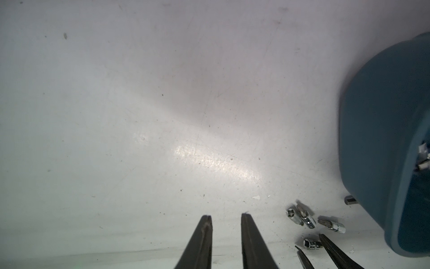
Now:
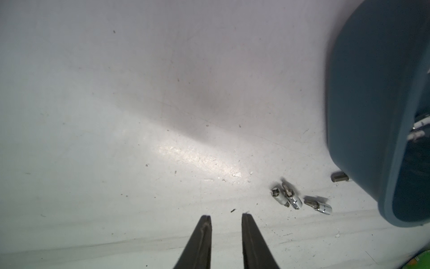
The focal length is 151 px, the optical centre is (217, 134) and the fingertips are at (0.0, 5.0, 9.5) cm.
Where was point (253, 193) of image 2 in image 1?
[270, 212]
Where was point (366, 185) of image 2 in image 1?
[373, 214]
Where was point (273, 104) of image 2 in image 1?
[289, 140]
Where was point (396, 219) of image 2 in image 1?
[400, 249]
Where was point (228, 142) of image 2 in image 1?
[249, 171]
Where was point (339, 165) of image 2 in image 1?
[350, 190]
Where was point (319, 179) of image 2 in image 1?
[332, 201]
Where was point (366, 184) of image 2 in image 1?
[374, 212]
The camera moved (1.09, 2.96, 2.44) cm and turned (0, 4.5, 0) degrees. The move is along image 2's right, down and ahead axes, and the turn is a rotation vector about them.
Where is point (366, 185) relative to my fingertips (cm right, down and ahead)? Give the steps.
Same point in image 1: (373, 214)
Lens distortion: small, but non-square pixels can throw off triangulation
Estimated depth ≈ 11.5 cm
Right of the camera ≈ 11.3 cm
Down from the camera ≈ 3.7 cm
From the fingertips = (right, down, depth) − fingertips = (11.3, 3.7, 11.5) − (0.0, 5.0, 9.5) = (11.3, -1.3, 2.0) cm
Between the fingers? no
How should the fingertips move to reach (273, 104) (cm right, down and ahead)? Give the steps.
Same point in image 1: (289, 140)
Lens distortion: small, but non-square pixels can throw off triangulation
Estimated depth ≈ 12.6 cm
Right of the camera ≈ 4.6 cm
Down from the camera ≈ -2.3 cm
From the fingertips = (right, down, depth) − fingertips = (4.6, -2.3, 12.6) − (0.0, 5.0, 9.5) = (4.6, -7.3, 3.1) cm
Between the fingers? no
